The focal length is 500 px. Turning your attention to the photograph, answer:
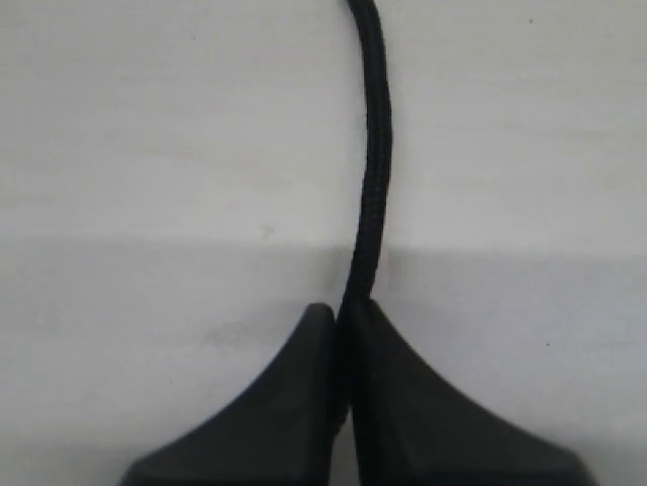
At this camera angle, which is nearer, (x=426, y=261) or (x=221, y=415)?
(x=221, y=415)

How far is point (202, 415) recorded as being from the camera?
0.457ft

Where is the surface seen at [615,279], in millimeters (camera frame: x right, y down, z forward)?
(79, 15, 136)

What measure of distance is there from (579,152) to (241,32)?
0.346 ft

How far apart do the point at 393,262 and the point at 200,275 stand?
5.6 centimetres

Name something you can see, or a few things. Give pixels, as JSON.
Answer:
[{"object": "cord", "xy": [372, 151]}]

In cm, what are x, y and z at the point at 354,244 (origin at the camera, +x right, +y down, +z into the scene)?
(0.9, 0.6, 14.3)

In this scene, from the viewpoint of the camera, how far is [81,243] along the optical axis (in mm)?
150

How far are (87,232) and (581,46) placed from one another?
0.507 feet

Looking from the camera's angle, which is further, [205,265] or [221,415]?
[205,265]

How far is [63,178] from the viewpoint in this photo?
0.15 meters

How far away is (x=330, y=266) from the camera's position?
0.467 feet

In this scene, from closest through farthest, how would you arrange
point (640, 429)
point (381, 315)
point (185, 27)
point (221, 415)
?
point (221, 415) → point (381, 315) → point (640, 429) → point (185, 27)

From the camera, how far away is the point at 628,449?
0.426 feet

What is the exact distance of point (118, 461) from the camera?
0.14m

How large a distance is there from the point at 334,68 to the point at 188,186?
0.185ft

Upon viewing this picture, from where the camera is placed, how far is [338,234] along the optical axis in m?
0.14

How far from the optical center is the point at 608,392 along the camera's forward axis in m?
0.13
